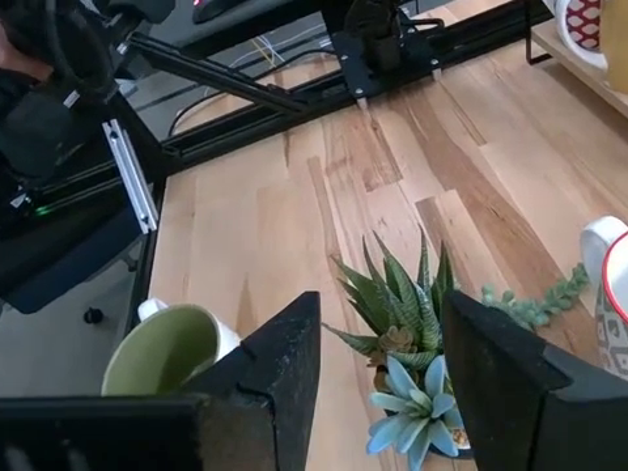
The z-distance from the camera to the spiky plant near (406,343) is 23.6 cm.
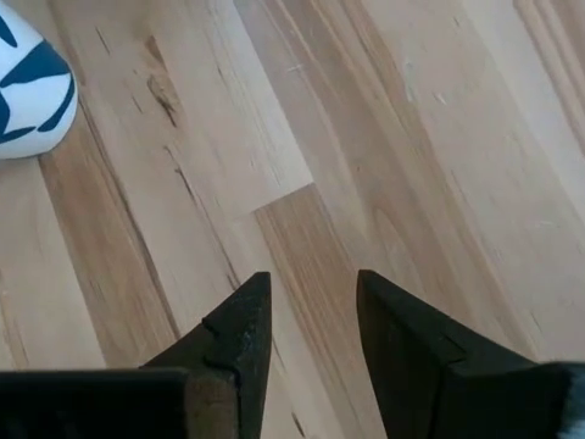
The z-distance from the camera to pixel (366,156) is 17.4 cm.
